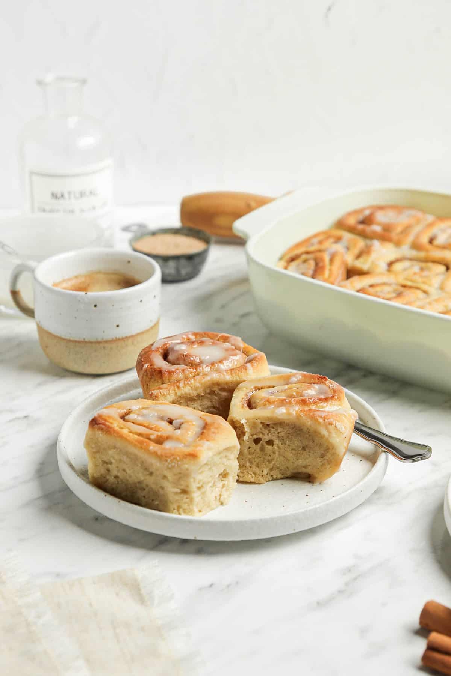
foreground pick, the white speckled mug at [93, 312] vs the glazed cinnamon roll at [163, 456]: glazed cinnamon roll
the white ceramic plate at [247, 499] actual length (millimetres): 188
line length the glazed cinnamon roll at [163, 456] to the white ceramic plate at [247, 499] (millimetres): 69
